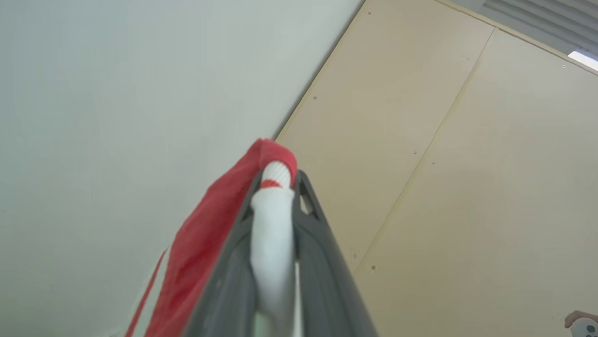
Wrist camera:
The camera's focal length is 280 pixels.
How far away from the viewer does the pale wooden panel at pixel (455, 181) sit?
Somewhere near 732 mm.
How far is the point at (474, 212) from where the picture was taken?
Its depth is about 711 mm.
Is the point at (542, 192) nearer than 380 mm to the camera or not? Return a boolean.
false
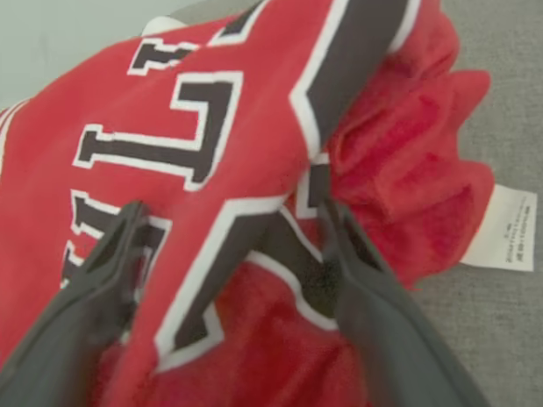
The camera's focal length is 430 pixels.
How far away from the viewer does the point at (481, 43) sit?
Somewhere near 200 mm.
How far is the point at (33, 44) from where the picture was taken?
Its depth is about 483 mm.
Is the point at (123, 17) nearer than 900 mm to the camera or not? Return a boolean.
true
